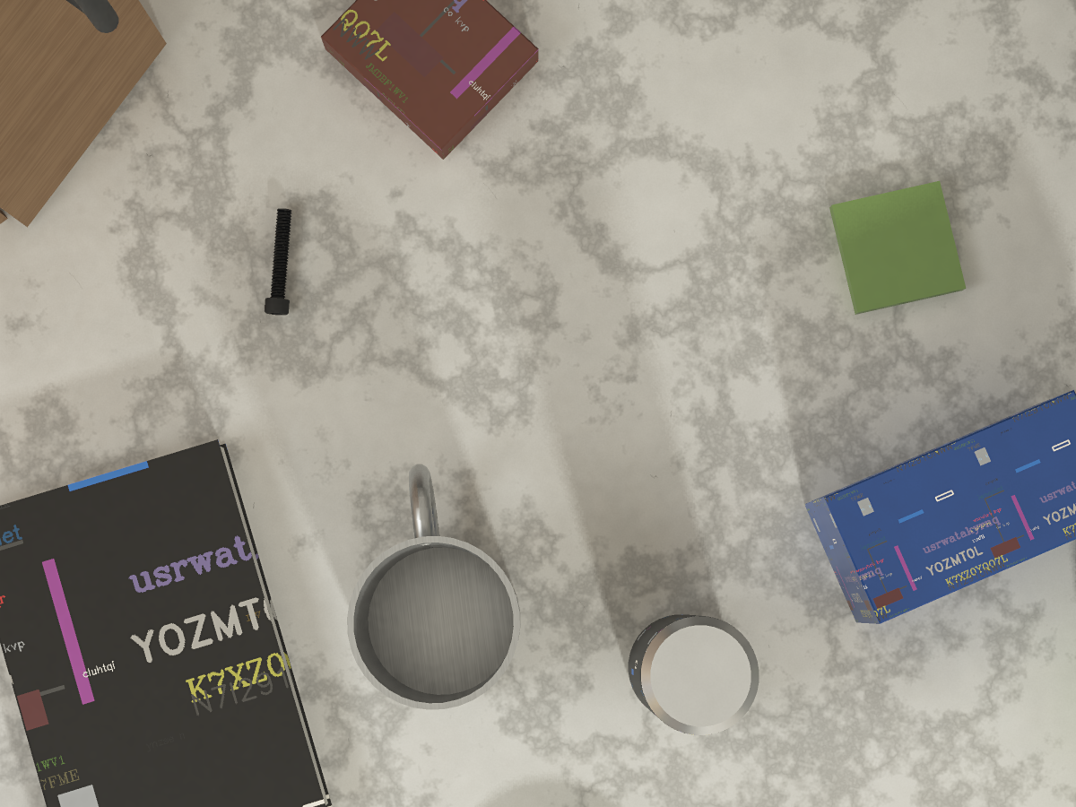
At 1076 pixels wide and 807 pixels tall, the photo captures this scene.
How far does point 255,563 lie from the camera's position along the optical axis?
111.9 cm

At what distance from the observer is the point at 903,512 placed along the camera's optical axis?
3.459 ft

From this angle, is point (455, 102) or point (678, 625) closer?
point (678, 625)

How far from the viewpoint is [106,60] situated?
1.08 meters

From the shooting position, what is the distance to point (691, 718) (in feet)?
3.24

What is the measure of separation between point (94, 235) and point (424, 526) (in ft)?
0.81

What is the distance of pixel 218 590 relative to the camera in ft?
3.60

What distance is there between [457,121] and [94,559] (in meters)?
0.28

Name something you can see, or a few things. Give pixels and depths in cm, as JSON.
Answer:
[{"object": "box", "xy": [953, 513], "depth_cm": 105.4}, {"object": "can", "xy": [694, 672], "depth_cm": 99.1}]

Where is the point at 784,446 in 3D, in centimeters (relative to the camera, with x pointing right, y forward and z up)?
(12.6, 113.4, -2.2)

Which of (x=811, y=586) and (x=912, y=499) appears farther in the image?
(x=811, y=586)

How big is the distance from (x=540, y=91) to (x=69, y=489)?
31.3 cm

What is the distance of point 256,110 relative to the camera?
1.15 metres

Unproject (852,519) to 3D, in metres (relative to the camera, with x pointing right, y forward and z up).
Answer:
(0.149, 1.054, -0.055)

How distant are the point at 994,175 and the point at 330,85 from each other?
13.63 inches

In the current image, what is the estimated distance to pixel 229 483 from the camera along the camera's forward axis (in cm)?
110.2

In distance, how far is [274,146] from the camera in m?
1.15
